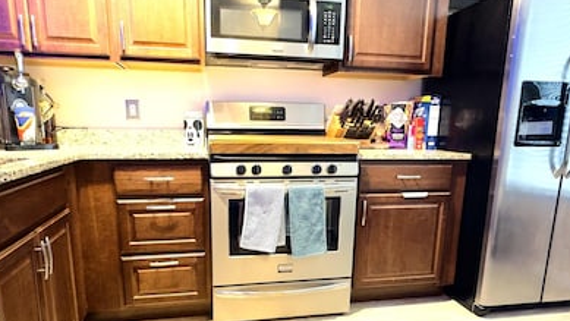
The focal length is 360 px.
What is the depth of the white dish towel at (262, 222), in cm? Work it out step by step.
Edges: (265, 183), (261, 252)
Physical size ≈ 35.8 cm
Size in the image = sqrt((265 - 261)^2 + (252 - 183)^2) = 69 px
Depth = focal length * physical size / size in the image = 360 * 35.8 / 69 = 186.8 cm
